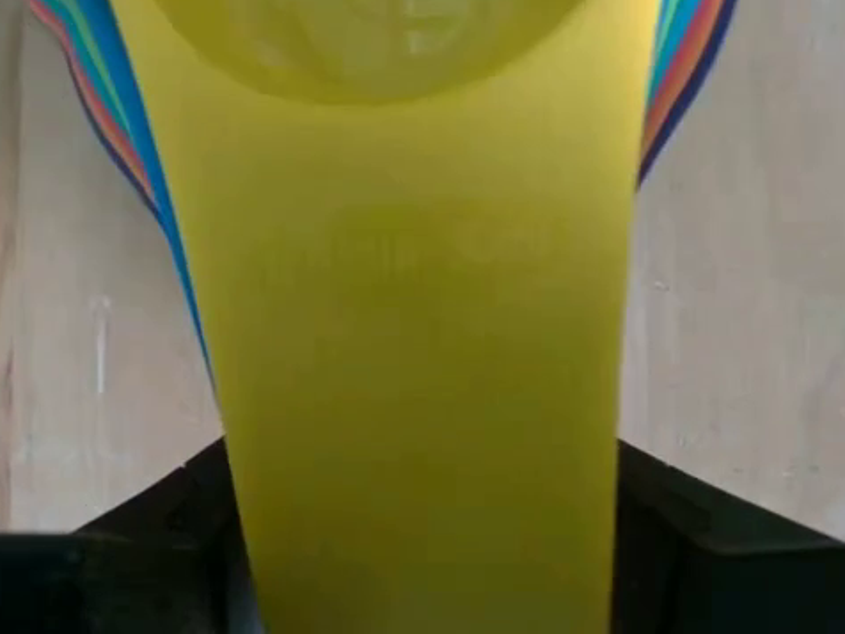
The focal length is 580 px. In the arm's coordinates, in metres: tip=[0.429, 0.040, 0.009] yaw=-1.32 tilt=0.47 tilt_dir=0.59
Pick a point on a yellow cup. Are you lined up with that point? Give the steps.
Yellow cup: pixel (414, 404)
Where the gripper would land: (400, 416)
Error right in the image ~ 0.005 m
Error up in the image ~ 0.006 m
Image right, in the arm's axes = (cos(yaw), sin(yaw)) = (cos(-1.32), sin(-1.32)) = (0.248, -0.969)
Image up, in the arm's axes = (-sin(yaw), cos(yaw)) = (0.969, 0.248)
Move = error right * image right + error up * image up = 0.005 * (0.248, -0.969) + 0.006 * (0.969, 0.248) = (0.007, -0.003) m
Target = tip + move = (0.429, 0.040) + (0.007, -0.003) = (0.436, 0.037) m
Length of the move = sqrt(0.007**2 + (-0.003)**2) = 0.008 m
Lined up (within 0.02 m)? 0.008 < 0.02, so yes
